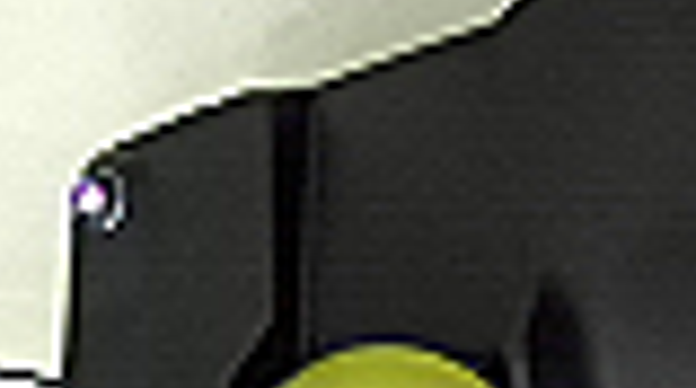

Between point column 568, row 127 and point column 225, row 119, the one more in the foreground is point column 568, row 127.
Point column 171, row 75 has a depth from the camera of 1.094 meters.
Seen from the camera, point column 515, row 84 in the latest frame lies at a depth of 0.495 meters.
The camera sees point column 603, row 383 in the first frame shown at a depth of 0.417 meters.
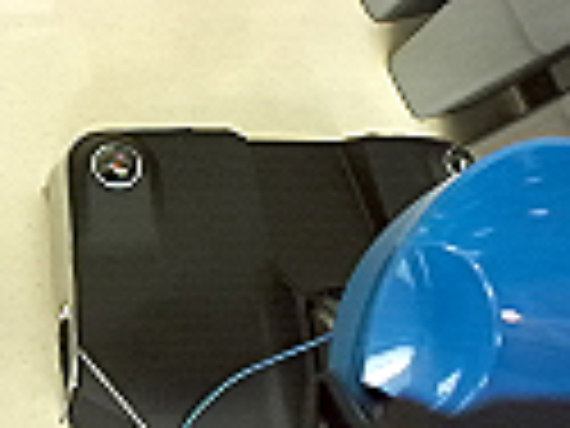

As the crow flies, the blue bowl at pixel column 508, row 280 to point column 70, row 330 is 0.403 meters.
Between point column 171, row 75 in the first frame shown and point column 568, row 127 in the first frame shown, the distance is 0.733 meters.
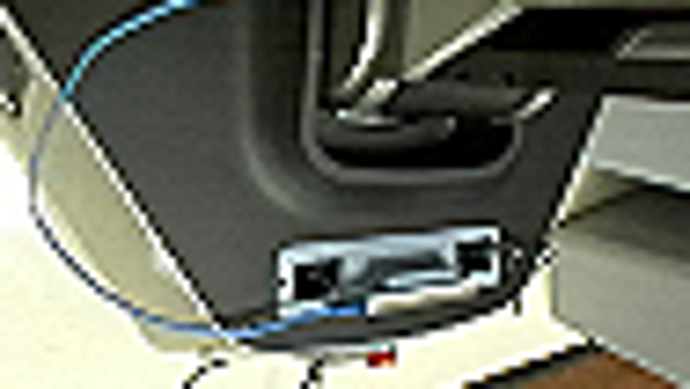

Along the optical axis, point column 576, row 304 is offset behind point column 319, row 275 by 0.723 meters.
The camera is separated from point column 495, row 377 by 1.249 meters.
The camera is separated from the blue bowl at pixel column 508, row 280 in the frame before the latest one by 0.204 meters.
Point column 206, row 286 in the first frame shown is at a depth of 0.616 meters.
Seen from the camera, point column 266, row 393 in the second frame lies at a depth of 0.436 meters.
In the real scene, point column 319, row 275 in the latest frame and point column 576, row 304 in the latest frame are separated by 0.864 meters, point to point.
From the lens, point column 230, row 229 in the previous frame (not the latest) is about 0.502 meters away.
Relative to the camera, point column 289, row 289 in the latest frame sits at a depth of 0.484 meters.
